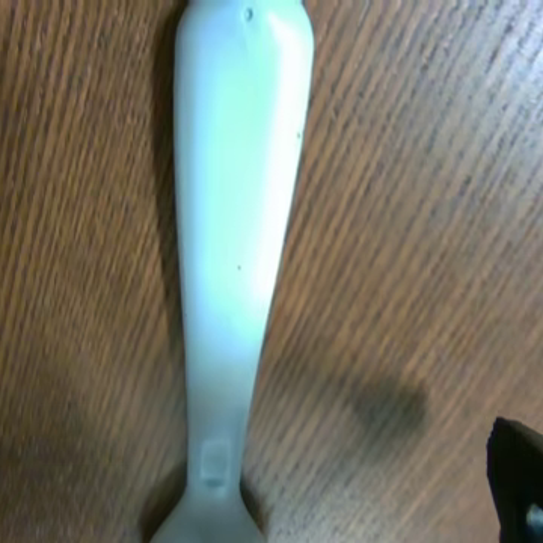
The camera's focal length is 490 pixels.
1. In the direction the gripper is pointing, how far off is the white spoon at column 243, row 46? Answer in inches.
Roughly 0.4 inches.
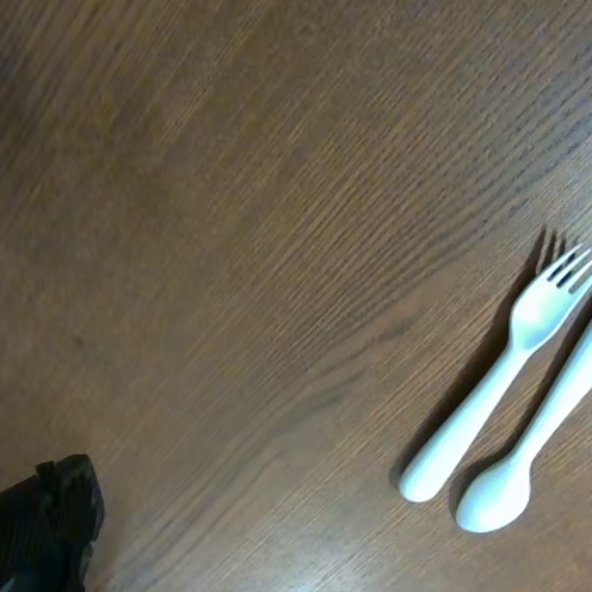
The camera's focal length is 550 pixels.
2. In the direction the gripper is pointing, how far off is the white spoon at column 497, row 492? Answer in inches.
Roughly 5.8 inches.
